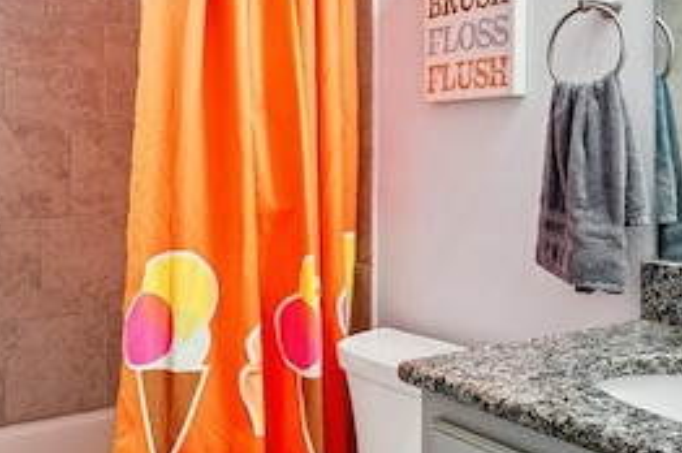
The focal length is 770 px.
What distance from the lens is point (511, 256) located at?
67.4 inches

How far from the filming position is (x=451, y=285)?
6.11ft

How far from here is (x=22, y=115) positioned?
226cm

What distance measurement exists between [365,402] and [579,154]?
2.42 feet

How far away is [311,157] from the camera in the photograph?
187 cm

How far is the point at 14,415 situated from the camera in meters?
2.30

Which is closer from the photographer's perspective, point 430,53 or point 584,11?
point 584,11

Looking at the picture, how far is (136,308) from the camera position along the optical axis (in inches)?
67.1

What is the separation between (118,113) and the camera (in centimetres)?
243

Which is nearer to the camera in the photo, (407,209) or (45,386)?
(407,209)

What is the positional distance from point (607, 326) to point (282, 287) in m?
0.78

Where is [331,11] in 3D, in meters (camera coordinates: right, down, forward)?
(-0.03, -0.55, 1.94)

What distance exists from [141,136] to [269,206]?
359 mm

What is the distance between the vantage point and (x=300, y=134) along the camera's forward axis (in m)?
1.84

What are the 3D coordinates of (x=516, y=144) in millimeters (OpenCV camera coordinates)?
(371, -181, 1693)

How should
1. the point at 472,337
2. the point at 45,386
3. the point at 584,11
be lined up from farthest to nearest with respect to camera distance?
the point at 45,386
the point at 472,337
the point at 584,11

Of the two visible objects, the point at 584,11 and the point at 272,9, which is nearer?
the point at 584,11

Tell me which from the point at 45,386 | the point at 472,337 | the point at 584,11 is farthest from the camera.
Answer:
the point at 45,386

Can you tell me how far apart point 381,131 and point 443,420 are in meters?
1.07

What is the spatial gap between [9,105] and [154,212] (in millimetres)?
835

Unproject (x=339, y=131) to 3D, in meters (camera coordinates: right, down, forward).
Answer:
(-0.01, -0.25, 1.96)

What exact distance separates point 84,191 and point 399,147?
1051 millimetres

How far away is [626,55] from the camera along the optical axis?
1472mm
